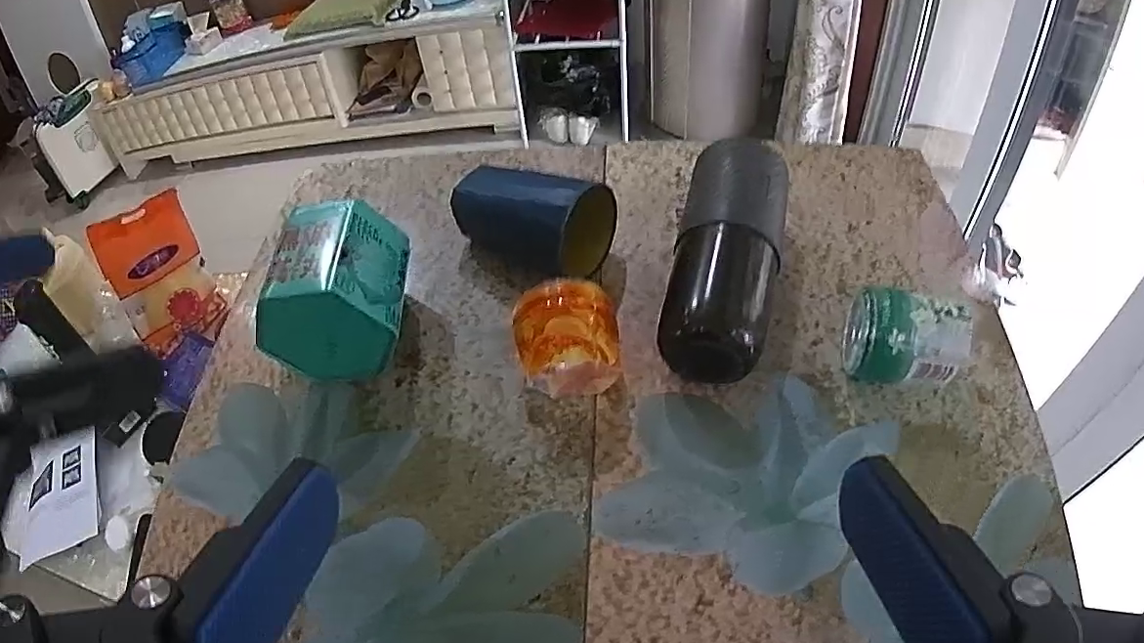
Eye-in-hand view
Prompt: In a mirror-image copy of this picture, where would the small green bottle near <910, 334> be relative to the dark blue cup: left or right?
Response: left

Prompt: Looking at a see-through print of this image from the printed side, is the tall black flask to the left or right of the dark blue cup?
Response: right

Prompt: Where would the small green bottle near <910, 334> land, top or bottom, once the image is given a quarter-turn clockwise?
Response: bottom

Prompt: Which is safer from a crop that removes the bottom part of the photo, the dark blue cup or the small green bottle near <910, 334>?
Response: the dark blue cup

